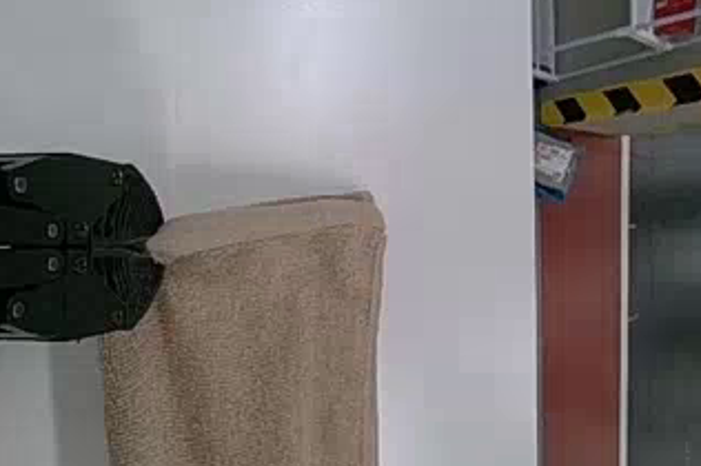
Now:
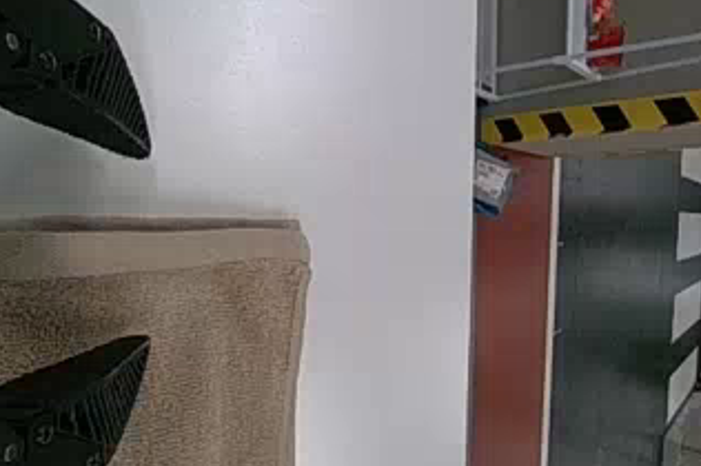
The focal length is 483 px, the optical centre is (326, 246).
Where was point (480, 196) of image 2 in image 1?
[542, 180]
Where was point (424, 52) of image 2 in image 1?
[480, 40]
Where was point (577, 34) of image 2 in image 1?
[643, 1]
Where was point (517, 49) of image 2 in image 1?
[577, 24]
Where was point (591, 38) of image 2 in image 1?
[658, 5]
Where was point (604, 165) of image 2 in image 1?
[679, 139]
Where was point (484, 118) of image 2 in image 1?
[543, 100]
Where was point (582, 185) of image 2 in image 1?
[655, 162]
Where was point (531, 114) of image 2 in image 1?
[594, 91]
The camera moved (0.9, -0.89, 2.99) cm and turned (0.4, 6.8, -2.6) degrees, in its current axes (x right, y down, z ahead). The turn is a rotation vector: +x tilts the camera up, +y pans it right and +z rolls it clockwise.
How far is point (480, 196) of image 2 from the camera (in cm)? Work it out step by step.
Same point in image 1: (542, 180)
Lens distortion: small
With the camera's turn undone = (542, 180) rotated by (-0.4, -6.8, 2.6) degrees = (479, 194)
Parallax in y = 194 − 196 = -2 px, too small to triangulate
Estimated depth ≈ 189.8 cm
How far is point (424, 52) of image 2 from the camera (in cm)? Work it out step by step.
Same point in image 1: (480, 40)
Lens distortion: small
With the camera's turn undone = (480, 40) rotated by (-0.4, -6.8, 2.6) degrees = (427, 56)
Parallax in y = 56 − 52 = 4 px, too small to triangulate
Estimated depth ≈ 33.3 cm
